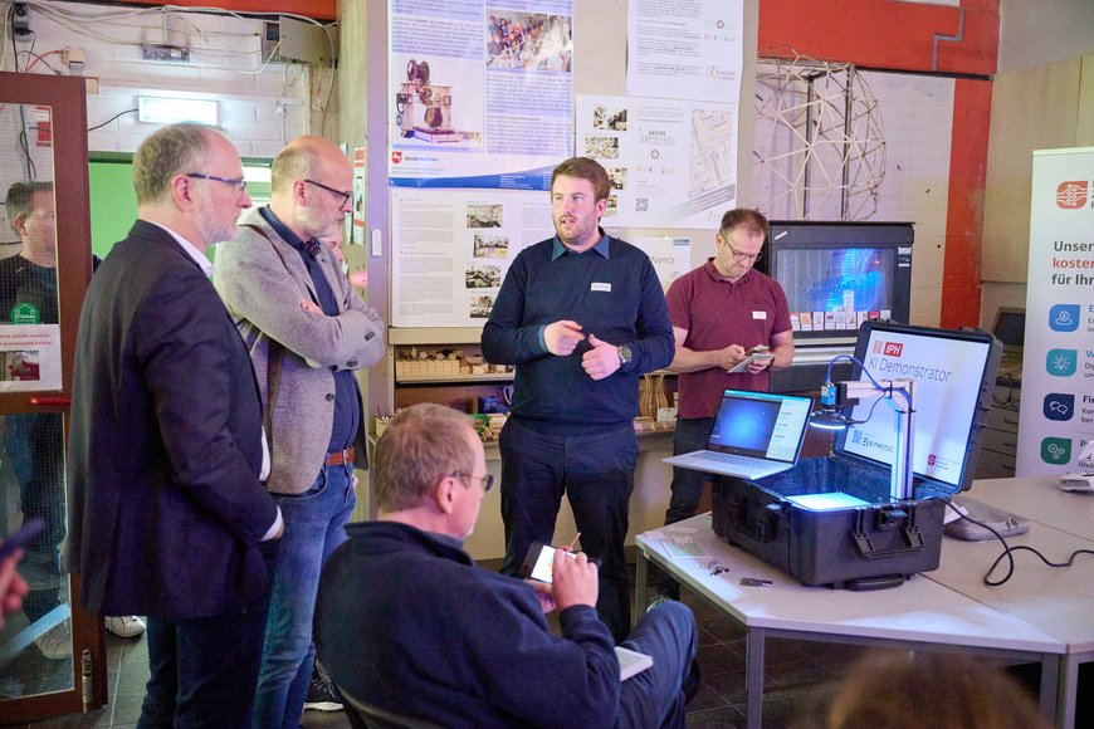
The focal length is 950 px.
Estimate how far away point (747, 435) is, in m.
2.506
